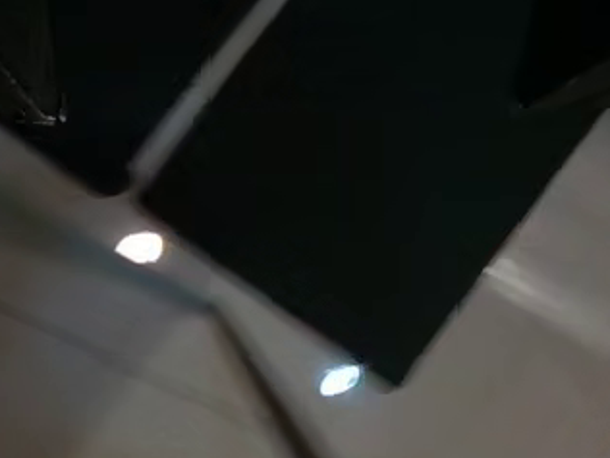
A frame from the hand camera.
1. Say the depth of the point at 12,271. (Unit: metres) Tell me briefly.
The camera sees the point at 12,271 at a depth of 0.893 m.
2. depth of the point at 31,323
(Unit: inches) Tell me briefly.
The point at 31,323 lies at roughly 36.3 in from the camera.
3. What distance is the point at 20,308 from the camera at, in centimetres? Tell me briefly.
From the lens, the point at 20,308 is about 91.0 cm away.
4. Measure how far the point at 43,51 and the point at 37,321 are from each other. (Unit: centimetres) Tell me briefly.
The 3D distance between the point at 43,51 and the point at 37,321 comes to 88.2 cm.
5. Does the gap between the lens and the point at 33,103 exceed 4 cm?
yes
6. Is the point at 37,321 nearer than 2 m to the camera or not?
yes
